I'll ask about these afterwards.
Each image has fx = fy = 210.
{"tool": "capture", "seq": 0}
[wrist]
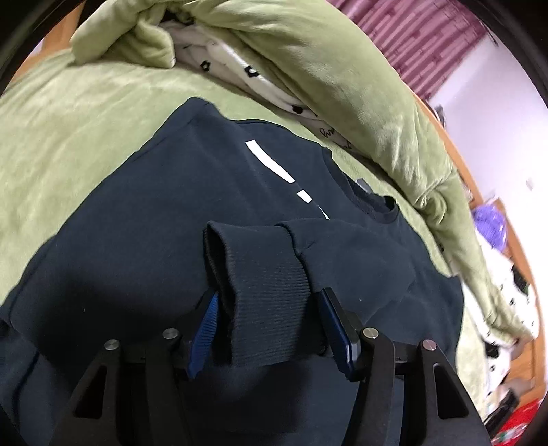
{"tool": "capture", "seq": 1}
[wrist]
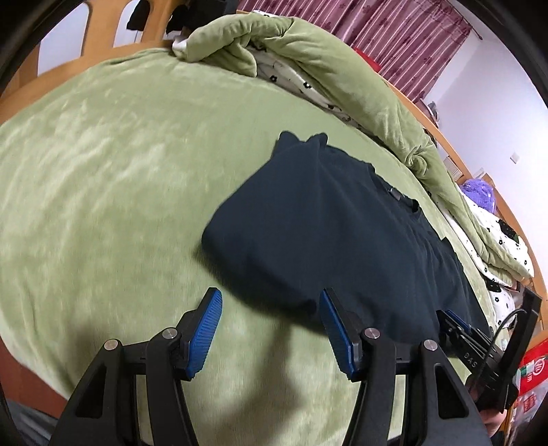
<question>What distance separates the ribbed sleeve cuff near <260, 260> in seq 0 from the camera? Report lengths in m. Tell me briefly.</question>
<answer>Roughly 0.115m from the viewpoint.</answer>
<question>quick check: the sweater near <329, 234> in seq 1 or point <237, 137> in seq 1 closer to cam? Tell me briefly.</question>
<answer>The sweater near <329, 234> in seq 1 is nearer.</answer>
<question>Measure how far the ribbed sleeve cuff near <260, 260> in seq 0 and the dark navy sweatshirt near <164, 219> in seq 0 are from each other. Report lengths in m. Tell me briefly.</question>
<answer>The distance is about 0.061m.</answer>
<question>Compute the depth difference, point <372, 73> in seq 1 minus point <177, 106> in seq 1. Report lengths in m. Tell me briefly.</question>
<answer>Depth difference is 0.222m.</answer>
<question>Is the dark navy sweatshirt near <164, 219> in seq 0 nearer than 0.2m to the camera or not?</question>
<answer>Yes.</answer>
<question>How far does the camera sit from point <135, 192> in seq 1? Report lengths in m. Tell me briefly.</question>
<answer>I'd estimate 0.150m.</answer>
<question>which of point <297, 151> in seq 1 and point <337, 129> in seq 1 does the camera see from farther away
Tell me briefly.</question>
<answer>Point <337, 129> in seq 1 is more distant.</answer>
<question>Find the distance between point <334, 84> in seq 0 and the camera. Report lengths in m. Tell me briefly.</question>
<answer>Its depth is about 0.244m.</answer>
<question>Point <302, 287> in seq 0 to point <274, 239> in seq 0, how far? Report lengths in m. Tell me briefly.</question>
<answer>My estimate is 0.033m.</answer>
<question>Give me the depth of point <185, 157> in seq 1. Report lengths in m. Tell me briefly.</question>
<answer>0.199m.</answer>
